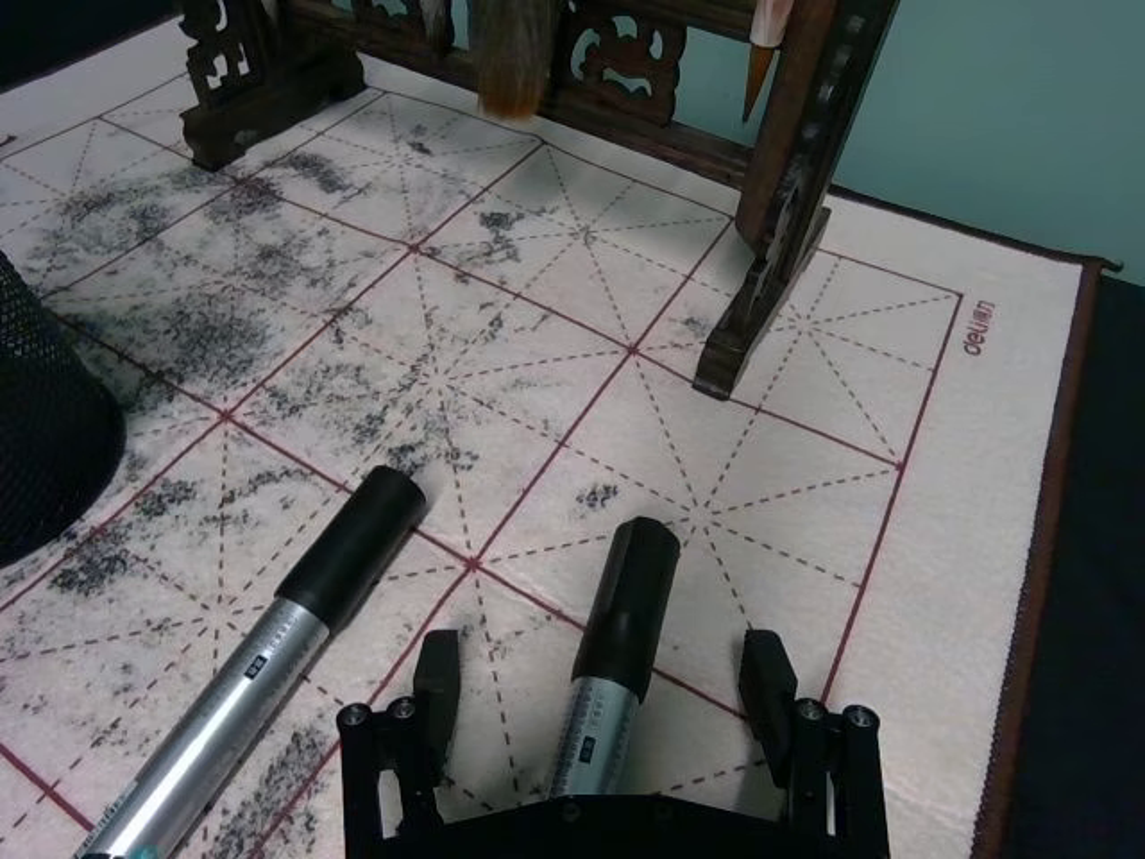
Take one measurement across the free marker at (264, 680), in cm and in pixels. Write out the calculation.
Actual span ≈ 1.7 cm
Edges: (230, 655), (287, 698)
Apparent span = √((287 - 230)² + (698 - 655)²) = 71 px
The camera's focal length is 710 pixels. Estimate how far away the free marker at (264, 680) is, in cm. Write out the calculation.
Distance = focal length · actual span / apparent span = 710 · 1.7 / 71 = 17.0 cm
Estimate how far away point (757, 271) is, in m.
0.22
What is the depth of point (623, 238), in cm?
29.6
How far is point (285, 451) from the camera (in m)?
0.22
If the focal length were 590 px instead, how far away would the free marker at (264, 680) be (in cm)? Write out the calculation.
Distance = focal length · actual span / apparent span = 590 · 1.7 / 71 = 14.1 cm
